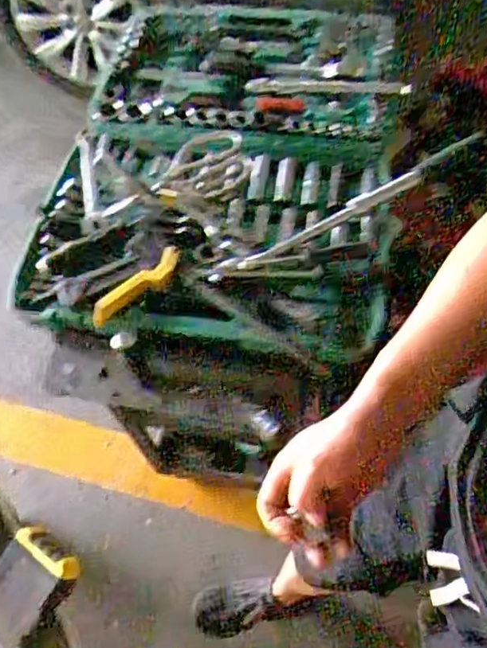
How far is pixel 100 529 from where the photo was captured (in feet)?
4.07

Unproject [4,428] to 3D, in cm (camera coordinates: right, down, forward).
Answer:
(-57.3, 25.3, 138.8)

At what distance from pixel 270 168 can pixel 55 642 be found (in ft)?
3.10

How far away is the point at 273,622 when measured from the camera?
3.531 feet

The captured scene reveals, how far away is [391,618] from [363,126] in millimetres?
911

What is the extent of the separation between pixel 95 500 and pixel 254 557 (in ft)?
1.25

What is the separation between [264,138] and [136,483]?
865 millimetres

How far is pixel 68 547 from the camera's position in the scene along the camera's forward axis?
120.5cm

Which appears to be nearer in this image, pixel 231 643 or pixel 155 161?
pixel 155 161

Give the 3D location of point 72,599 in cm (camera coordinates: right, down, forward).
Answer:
(-33.9, 55.0, 112.5)

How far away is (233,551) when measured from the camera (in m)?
1.25

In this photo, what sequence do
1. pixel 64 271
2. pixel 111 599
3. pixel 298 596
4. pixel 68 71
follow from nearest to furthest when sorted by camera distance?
1. pixel 64 271
2. pixel 298 596
3. pixel 111 599
4. pixel 68 71

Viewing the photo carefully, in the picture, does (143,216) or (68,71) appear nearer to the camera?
(143,216)

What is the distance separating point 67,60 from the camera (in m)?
1.61

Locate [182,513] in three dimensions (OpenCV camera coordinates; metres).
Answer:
(-0.142, 0.440, 1.304)

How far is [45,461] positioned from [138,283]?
37.53 inches

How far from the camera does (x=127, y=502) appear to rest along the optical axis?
1.28 metres

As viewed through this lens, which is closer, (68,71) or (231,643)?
(231,643)

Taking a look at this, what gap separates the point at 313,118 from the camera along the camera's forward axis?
2.519ft

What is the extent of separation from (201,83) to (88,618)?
0.99m

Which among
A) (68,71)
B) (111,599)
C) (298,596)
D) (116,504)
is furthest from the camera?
(68,71)

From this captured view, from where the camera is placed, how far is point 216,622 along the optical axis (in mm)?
1064

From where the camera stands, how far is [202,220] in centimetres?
71.0
